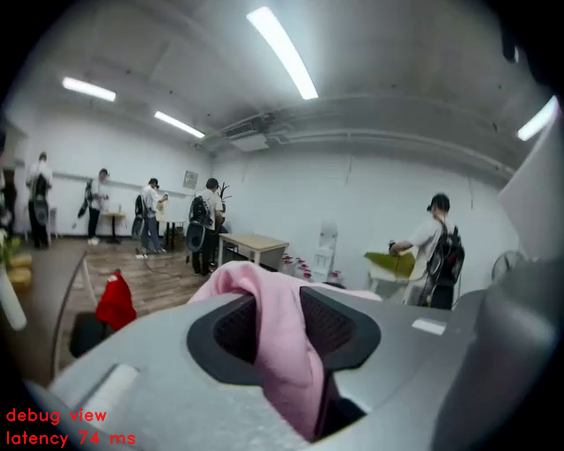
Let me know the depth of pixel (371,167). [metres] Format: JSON {"result_m": 2.11}
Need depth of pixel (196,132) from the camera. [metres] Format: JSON {"result_m": 2.43}
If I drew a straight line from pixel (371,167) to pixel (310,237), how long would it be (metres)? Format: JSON {"result_m": 1.80}
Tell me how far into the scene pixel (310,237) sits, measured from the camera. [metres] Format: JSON {"result_m": 2.61}
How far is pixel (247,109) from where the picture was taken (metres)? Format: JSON {"result_m": 2.45}
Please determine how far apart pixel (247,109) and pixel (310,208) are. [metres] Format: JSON {"result_m": 2.70}
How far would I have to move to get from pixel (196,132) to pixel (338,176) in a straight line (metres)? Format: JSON {"result_m": 3.34}
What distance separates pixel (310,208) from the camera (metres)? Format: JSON {"result_m": 2.65}
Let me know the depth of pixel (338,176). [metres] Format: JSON {"result_m": 2.40}
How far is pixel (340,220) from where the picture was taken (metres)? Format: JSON {"result_m": 2.36}
